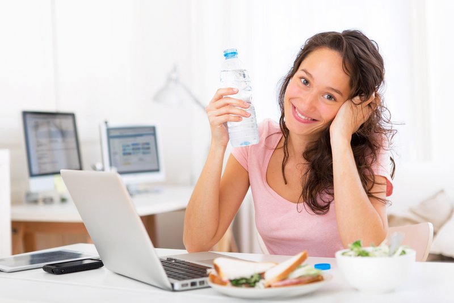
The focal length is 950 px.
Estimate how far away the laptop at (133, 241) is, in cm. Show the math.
Edges: (60, 172), (208, 287)
Physical span: about 35.3 cm
Span in the image = sqrt((208 - 60)^2 + (287 - 172)^2) = 187 px
Depth = focal length * physical span / span in the image = 950 * 35.3 / 187 = 179.3 cm
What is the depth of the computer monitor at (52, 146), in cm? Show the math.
Edges: (52, 112), (52, 190)
Physical span: about 30.7 cm
Span in the image = 190 - 112 = 78 px
Depth = focal length * physical span / span in the image = 950 * 30.7 / 78 = 373.9 cm
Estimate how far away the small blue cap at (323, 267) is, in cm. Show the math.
Edges: (314, 266), (331, 266)
Physical span: about 3.4 cm
Span in the image = 331 - 314 = 17 px
Depth = focal length * physical span / span in the image = 950 * 3.4 / 17 = 190.0 cm
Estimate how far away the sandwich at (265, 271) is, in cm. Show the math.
Edges: (208, 279), (321, 271)
Physical span: about 19.9 cm
Span in the image = sqrt((321 - 208)^2 + (279 - 271)^2) = 113 px
Depth = focal length * physical span / span in the image = 950 * 19.9 / 113 = 167.3 cm
